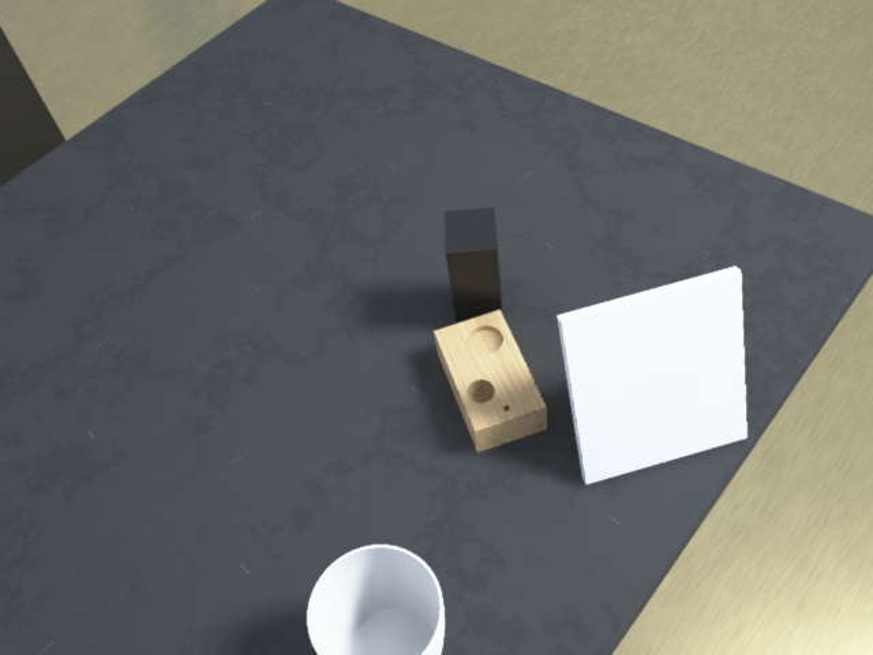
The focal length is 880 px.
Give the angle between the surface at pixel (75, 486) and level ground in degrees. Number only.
0

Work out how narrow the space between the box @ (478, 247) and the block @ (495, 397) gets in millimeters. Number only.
6

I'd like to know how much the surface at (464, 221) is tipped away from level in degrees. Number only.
0

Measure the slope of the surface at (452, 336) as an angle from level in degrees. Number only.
0

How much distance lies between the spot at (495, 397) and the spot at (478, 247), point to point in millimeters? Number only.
108

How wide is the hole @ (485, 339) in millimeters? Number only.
27

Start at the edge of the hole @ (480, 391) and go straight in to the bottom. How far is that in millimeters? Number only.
18

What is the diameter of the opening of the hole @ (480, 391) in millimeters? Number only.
20

